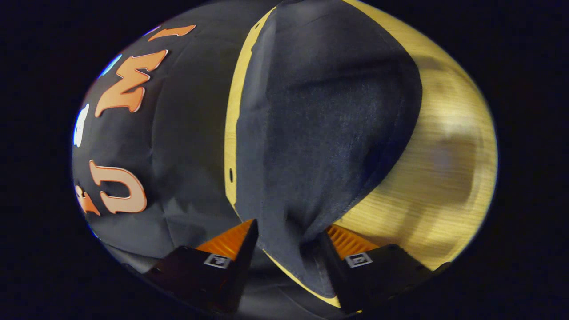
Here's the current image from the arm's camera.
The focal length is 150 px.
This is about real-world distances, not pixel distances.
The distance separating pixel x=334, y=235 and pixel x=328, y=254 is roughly 1.9cm.
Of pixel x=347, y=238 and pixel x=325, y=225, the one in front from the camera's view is pixel x=347, y=238.
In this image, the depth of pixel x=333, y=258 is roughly 6.0cm.
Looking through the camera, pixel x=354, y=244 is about 6.6cm away.
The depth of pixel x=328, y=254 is 6.6cm.
